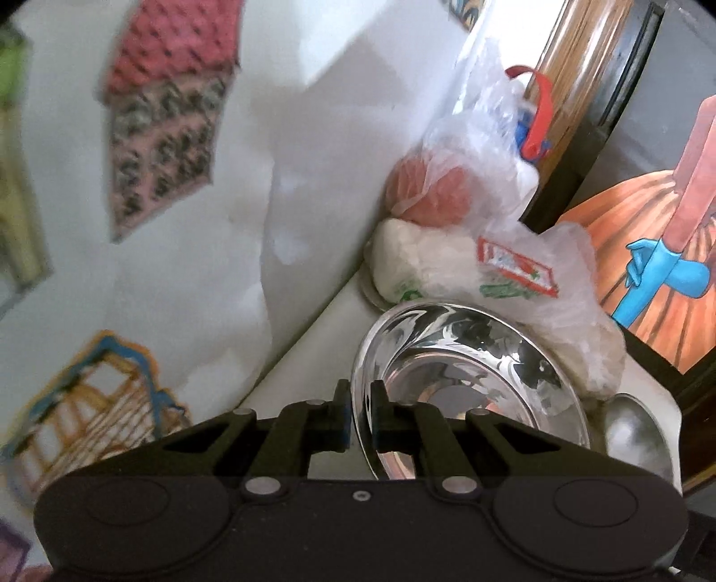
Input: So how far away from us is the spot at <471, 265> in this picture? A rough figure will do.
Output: Approximately 24 centimeters.
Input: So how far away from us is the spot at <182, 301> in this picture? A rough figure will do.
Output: Approximately 10 centimeters.
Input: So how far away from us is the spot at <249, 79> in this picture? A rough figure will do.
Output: Approximately 7 centimeters.
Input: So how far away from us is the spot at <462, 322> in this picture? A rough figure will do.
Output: Approximately 22 centimeters.
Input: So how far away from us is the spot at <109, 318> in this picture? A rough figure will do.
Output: Approximately 7 centimeters.
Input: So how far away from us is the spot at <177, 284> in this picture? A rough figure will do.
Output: Approximately 10 centimeters.
